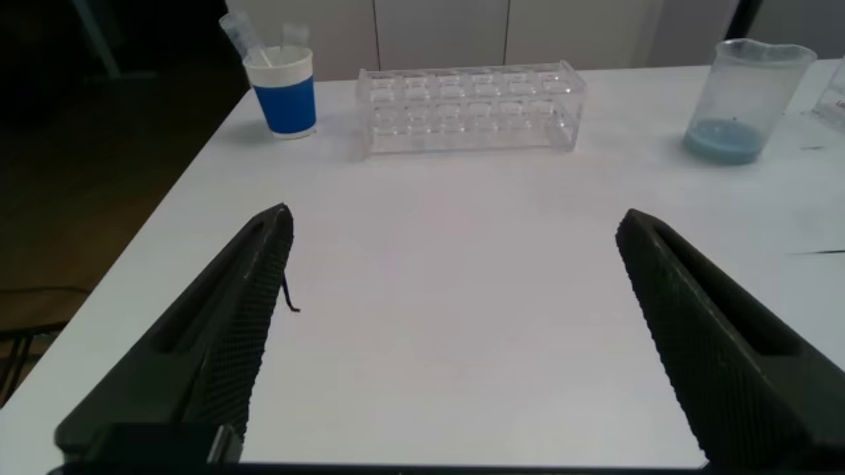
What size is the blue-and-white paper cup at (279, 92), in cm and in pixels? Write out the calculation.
Actual span ≈ 10.5 cm
Edges: (277, 48), (282, 138)
Apparent span = √((282 - 277)² + (138 - 48)²) = 90 px
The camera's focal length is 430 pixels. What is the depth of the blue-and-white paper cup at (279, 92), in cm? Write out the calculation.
Depth = focal length · actual span / apparent span = 430 · 10.5 / 90 = 50.2 cm
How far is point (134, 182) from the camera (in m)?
1.938
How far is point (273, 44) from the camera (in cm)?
119.4
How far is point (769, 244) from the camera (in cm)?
34.9
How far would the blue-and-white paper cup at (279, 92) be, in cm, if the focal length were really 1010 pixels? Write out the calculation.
Depth = focal length · actual span / apparent span = 1010 · 10.5 / 90 = 117.8 cm
